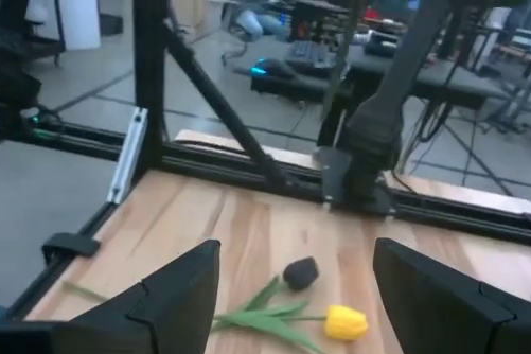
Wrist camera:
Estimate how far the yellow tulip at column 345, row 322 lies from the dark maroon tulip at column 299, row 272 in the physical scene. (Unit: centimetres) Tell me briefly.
About 7.8 cm apart.
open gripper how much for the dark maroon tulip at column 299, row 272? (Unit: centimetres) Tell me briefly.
roughly 4.4 cm
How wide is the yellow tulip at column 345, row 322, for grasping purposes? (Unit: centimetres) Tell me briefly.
Approximately 4.5 cm.
